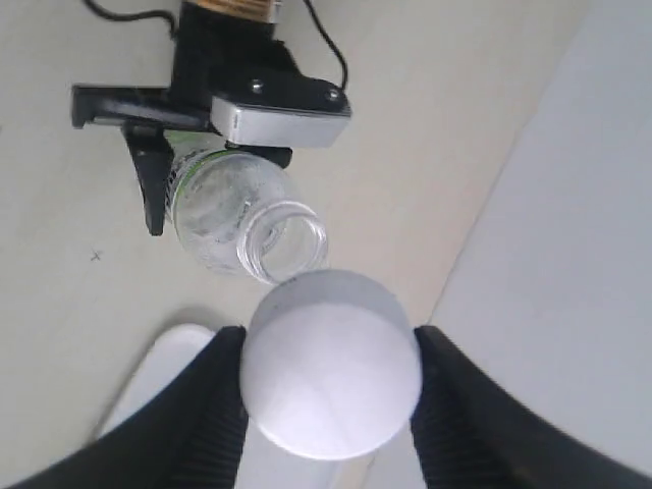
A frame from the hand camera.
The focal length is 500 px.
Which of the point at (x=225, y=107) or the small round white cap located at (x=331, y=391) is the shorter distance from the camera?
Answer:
small round white cap located at (x=331, y=391)
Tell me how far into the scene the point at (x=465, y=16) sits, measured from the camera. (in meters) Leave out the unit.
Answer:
0.586
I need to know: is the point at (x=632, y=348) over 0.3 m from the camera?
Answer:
Yes.
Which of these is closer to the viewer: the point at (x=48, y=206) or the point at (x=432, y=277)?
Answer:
point at (x=48, y=206)
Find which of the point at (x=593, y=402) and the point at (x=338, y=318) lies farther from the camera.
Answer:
point at (x=593, y=402)
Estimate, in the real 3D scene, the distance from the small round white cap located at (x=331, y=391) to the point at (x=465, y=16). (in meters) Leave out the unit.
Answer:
0.586
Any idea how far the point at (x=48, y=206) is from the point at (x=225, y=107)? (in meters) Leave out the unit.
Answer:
0.200
